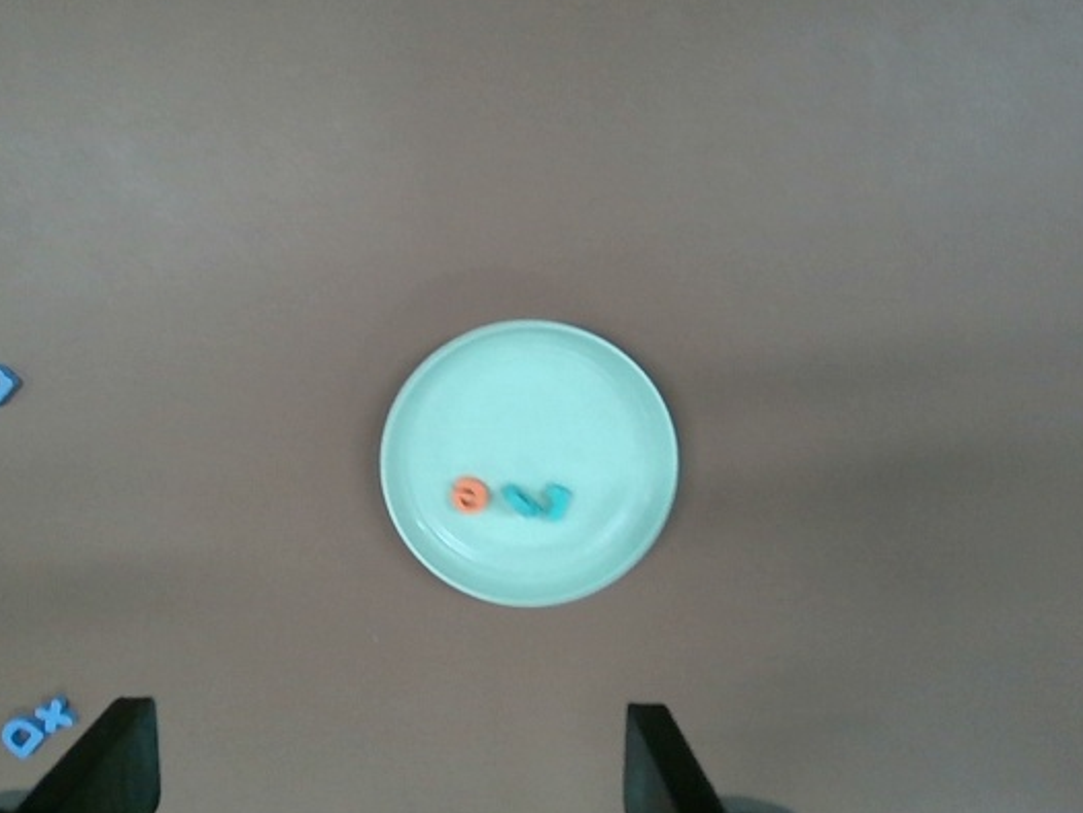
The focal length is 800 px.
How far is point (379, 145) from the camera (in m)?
0.52
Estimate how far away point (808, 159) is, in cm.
50.3
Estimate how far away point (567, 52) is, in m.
0.50
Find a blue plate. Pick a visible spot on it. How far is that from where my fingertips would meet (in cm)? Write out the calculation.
Where the fingertips would meet: at (399, 721), depth ≈ 16.4 cm
Blue plate: at (532, 406), depth ≈ 54.5 cm
Ahead = object depth - fingertip depth = 54.5 - 16.4 = 38.1 cm
Right of the fingertips ≈ 6.5 cm
Down from the fingertips ≈ -7.7 cm
Distance = sqrt(ahead^2 + right^2 + down^2) = sqrt(38.1^2 + 6.5^2 + (-7.7)^2) = 39.4 cm
